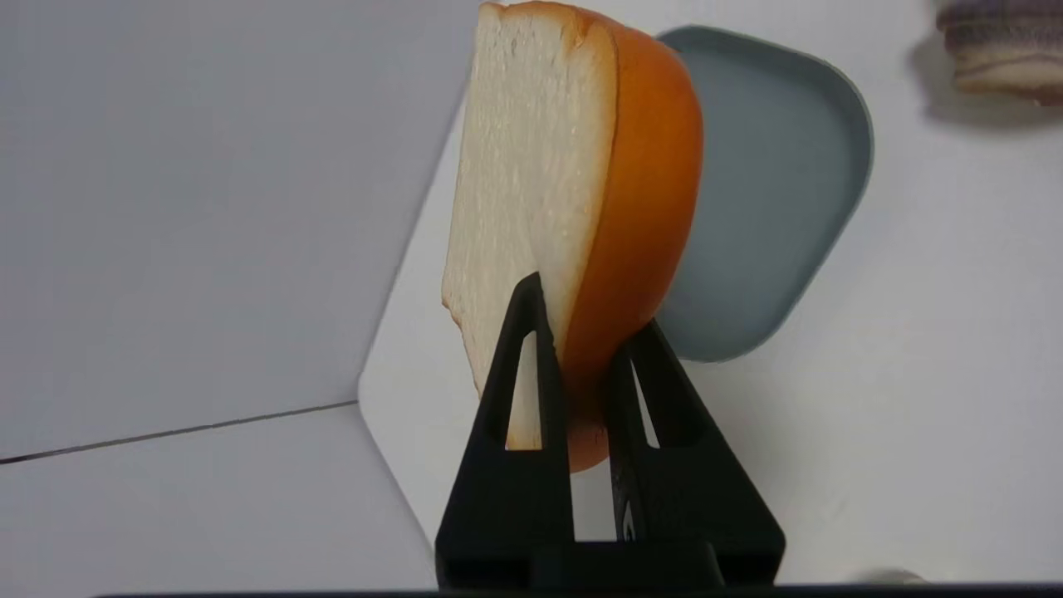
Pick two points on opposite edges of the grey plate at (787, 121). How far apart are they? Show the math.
Real size ≈ 12.7 cm
Opposite edges: (763, 340), (767, 43)
Apparent size = √((767 - 763)² + (340 - 43)²) = 297 px
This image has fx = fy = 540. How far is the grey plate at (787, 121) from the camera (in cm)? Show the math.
Depth = focal length × real size / apparent size = 540 × 12.7 / 297 = 23.1 cm
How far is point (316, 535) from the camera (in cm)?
41.5
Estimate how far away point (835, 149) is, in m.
0.215
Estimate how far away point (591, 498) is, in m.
0.316
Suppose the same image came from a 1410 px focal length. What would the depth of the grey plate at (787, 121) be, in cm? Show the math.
Depth = focal length × real size / apparent size = 1410 × 12.7 / 297 = 60.3 cm
